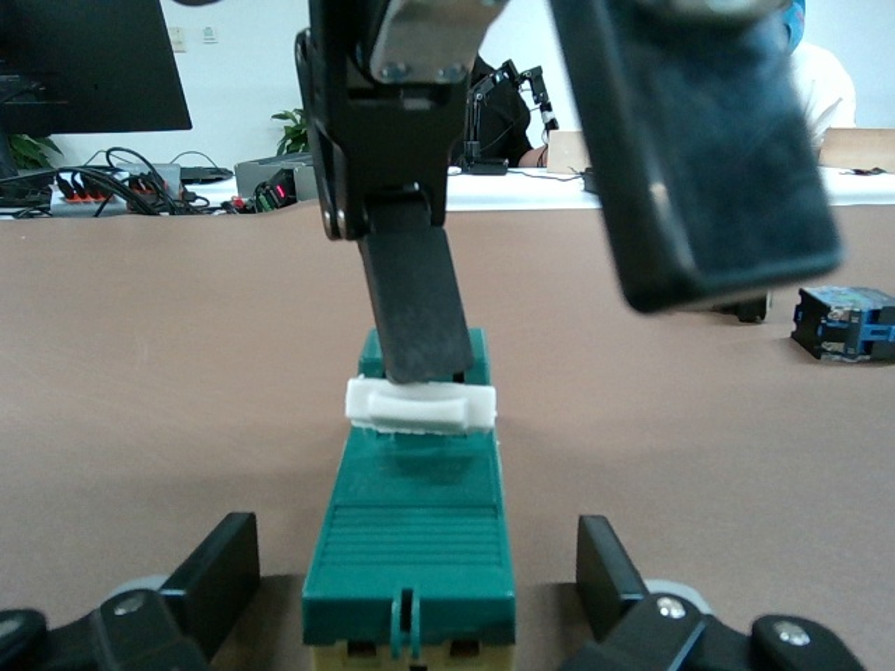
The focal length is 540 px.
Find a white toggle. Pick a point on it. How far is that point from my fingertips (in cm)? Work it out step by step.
Where the fingertips would meet: at (417, 546), depth ≈ 16.4 cm
White toggle: at (421, 406), depth ≈ 14.5 cm
Forward = object depth − fingertip depth = 14.5 − 16.4 = -1.9 cm
Right of the fingertips ≈ 0.2 cm
Down from the fingertips ≈ -4.5 cm
Distance = √(forward² + right² + down²) = √((-1.9)² + 0.2² + (-4.5)²) = 4.9 cm
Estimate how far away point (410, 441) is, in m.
0.15
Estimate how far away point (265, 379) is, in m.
0.26
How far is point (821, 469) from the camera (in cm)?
19.2
